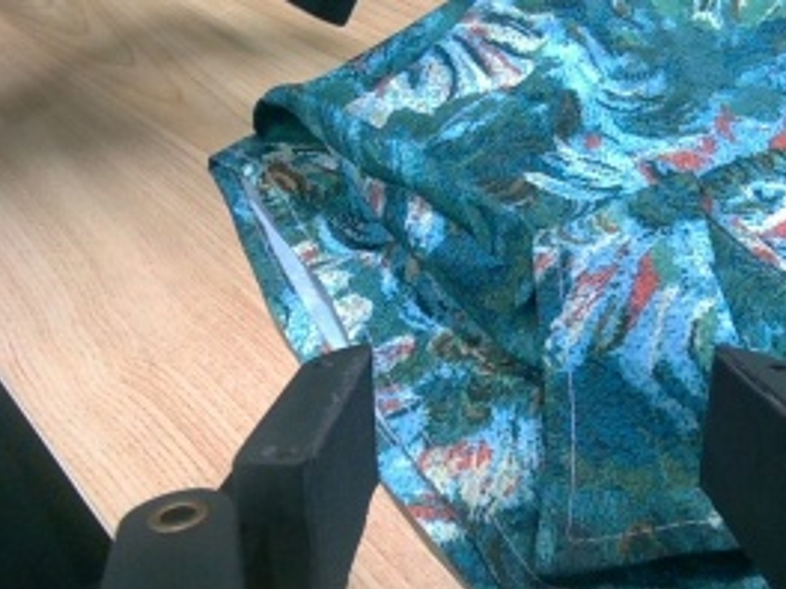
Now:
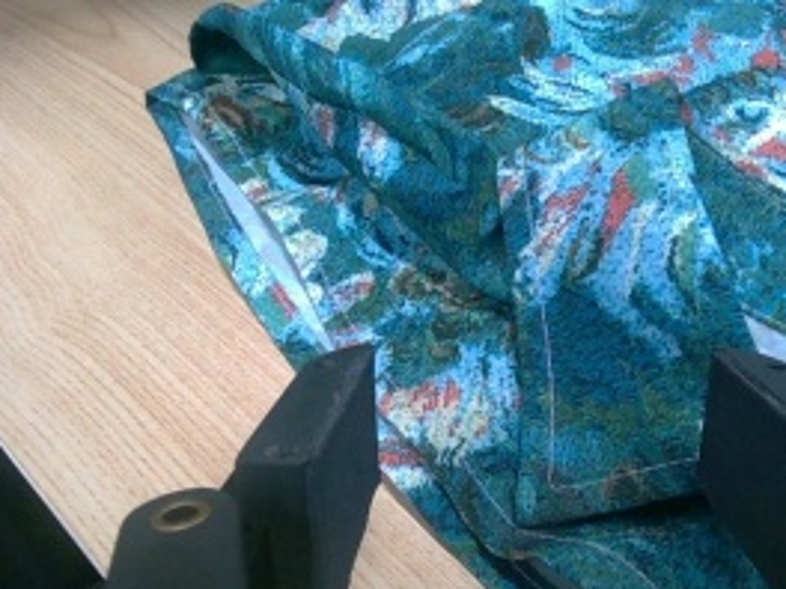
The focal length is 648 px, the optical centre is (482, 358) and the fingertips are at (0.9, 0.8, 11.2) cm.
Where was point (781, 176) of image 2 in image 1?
out of view
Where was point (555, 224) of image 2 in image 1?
[584, 299]
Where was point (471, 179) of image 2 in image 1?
[509, 254]
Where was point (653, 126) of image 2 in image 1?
[677, 216]
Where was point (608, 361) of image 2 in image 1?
[630, 428]
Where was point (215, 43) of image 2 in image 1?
[276, 115]
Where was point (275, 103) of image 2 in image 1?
[327, 170]
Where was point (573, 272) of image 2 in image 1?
[600, 344]
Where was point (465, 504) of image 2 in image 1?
[494, 558]
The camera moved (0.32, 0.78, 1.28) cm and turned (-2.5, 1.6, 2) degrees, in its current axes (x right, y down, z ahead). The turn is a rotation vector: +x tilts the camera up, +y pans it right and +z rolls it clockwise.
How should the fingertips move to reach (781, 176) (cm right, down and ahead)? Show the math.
Match in image 1: out of view, so can't triangulate
Depth by eye ≈ 16.1 cm
Right of the camera = (x − centre x) × depth / focal length = (781 − 482) × 16.1 / 648 = 7.4 cm
Down from the camera = (y − centre y) × depth / focal length = (176 − 358) × 16.1 / 648 = -4.5 cm
Offset = (right, down, depth) − fingertips = (7.4, -4.5, 16.1) − (0.9, 0.8, 11.2) = (6.5, -5.3, 4.9) cm
Between the fingers? no
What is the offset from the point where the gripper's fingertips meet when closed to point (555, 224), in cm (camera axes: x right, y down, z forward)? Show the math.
Match in image 1: (584, 299)
Lens distortion: small
With the camera's turn undone = (584, 299) rotated by (2.5, -1.6, -2) degrees = (563, 267)
Shift in y = 267 − 224 = 43 px
Pixels from centre = 267 − 358 = -91 px
Depth = (focal length × move down − pixels from centre × move ahead) / shift = (648 × 0.78 − (-91) × 1.28) / 43 = (505.44 − (-116.48)) / 43 = 621.92 / 43 = 14.5 cm
Right of the camera = (x − centre x) × depth / focal length = (555 − 482) × 14.5 / 648 = 1.6 cm
Down from the camera = (y − centre y) × depth / focal length = (224 − 358) × 14.5 / 648 = -3.0 cm
Offset = (right, down, depth) − fingertips = (1.6, -3.0, 14.5) − (0.9, 0.8, 11.2) = (0.7, -3.8, 3.3) cm
Between the fingers? no
